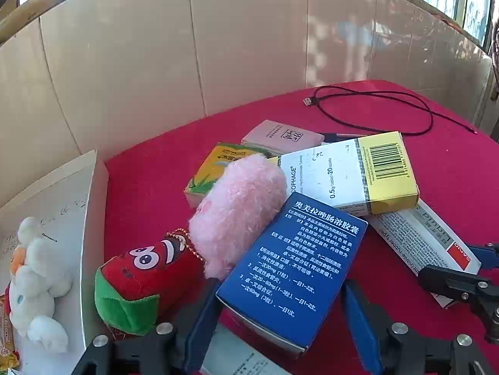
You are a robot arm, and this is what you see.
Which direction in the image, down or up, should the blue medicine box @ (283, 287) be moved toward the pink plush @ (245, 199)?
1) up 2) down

1

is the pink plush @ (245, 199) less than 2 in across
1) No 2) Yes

2

